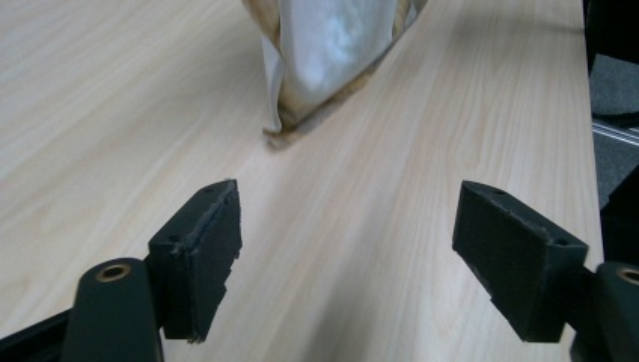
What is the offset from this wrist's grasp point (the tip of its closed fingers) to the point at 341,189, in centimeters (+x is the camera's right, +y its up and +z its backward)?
(0.2, 0.3, -6.2)

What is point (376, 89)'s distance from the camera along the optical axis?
0.728 ft

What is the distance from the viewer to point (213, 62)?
0.228 metres

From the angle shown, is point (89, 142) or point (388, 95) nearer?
point (89, 142)

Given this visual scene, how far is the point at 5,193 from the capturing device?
0.162 metres

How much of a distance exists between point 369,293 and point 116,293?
11.0 cm

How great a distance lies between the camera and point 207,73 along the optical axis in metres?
0.221

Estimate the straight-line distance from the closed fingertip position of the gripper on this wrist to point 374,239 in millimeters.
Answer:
54

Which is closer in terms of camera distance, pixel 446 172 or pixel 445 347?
pixel 445 347

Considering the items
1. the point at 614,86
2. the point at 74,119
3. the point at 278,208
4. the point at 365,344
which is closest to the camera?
the point at 365,344

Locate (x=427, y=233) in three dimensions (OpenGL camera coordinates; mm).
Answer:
(54, -26, -164)

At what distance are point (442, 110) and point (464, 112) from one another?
15 millimetres

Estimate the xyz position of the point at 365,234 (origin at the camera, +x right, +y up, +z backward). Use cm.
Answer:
(2.3, -2.6, -16.2)

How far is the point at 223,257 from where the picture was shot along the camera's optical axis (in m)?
0.083

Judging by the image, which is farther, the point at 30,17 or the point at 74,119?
the point at 30,17

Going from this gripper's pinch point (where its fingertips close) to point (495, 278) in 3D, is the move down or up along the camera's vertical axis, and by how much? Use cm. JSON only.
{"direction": "down", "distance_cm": 1.7}

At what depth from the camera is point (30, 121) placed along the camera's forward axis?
0.620 ft

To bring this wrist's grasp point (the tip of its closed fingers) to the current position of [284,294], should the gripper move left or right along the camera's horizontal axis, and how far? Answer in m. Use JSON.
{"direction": "left", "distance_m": 0.025}

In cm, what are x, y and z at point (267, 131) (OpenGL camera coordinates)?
(-3.1, 2.9, -19.5)

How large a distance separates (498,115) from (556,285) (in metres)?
0.178

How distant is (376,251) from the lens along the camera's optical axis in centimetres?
15.7

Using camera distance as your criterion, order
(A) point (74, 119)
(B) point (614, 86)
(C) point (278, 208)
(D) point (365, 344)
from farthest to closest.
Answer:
(B) point (614, 86) → (A) point (74, 119) → (C) point (278, 208) → (D) point (365, 344)

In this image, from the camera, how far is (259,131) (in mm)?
195

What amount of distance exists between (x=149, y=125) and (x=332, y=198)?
116 mm

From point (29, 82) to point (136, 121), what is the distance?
0.269 ft

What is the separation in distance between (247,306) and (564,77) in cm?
27.2

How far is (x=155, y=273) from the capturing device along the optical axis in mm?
65
